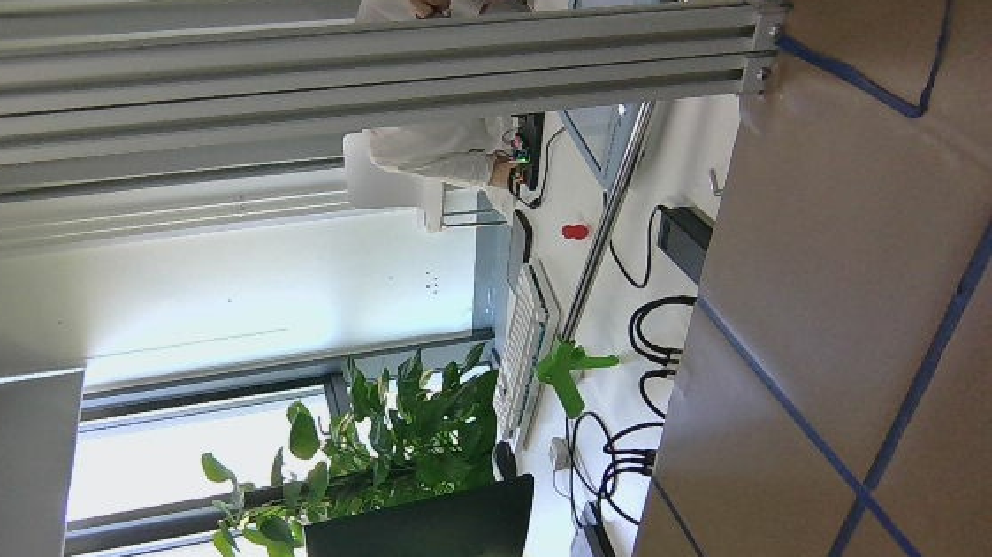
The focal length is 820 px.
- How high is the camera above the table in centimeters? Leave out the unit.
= 38.2
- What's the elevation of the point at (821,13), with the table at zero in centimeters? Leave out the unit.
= 0.0
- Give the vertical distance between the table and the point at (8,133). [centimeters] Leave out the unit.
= 51.6
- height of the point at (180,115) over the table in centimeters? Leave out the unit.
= 41.6
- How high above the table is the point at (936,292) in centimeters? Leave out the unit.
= 0.0
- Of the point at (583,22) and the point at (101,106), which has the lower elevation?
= point at (583,22)
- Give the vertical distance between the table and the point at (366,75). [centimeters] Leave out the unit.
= 29.9
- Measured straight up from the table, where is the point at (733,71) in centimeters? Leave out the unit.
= 3.6
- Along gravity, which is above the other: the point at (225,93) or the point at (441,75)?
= point at (225,93)
